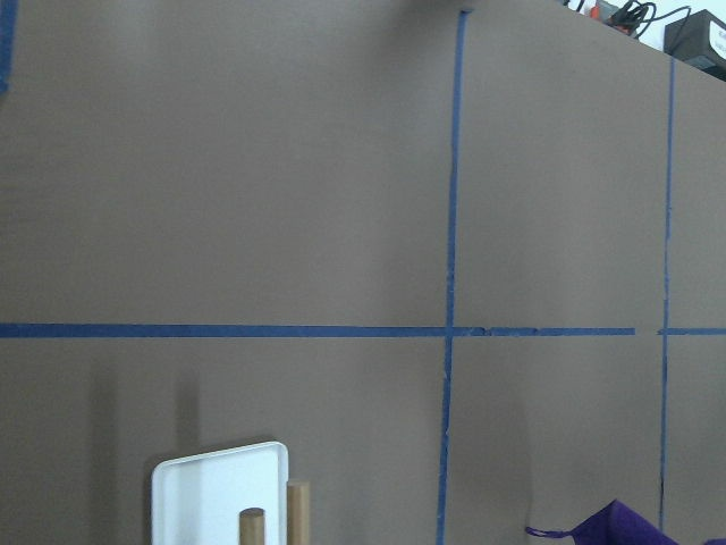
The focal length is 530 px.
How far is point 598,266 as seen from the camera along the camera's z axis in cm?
67.7

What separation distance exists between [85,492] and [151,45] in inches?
13.16

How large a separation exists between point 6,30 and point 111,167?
110 millimetres

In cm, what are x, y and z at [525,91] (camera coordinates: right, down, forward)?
(18.9, -21.5, 61.5)

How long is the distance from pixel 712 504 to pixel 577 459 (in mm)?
343

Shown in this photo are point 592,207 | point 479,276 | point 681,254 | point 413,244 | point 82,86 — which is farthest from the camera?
point 681,254

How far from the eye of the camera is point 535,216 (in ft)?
2.033

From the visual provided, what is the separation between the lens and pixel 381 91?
0.512 meters

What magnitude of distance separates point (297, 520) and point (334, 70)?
376mm

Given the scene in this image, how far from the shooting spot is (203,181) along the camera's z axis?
0.424 m

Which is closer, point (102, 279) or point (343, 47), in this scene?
point (102, 279)

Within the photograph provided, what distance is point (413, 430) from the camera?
20.60 inches

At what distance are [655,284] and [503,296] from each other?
29.5 centimetres

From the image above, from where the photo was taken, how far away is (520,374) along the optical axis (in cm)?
60.0

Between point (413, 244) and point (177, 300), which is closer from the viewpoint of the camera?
point (177, 300)

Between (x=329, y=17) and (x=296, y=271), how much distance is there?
23.6cm

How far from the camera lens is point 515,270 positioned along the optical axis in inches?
23.62

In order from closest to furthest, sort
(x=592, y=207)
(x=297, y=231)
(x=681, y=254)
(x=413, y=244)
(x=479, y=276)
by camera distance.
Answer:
(x=297, y=231)
(x=413, y=244)
(x=479, y=276)
(x=592, y=207)
(x=681, y=254)

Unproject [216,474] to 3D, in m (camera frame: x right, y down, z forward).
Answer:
(-0.118, 0.158, 0.422)

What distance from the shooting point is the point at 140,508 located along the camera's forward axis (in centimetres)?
39.4

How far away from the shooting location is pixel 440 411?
0.541m

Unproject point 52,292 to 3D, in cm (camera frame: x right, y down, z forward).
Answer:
(-21.7, 1.2, 36.8)

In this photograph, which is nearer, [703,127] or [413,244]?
[413,244]
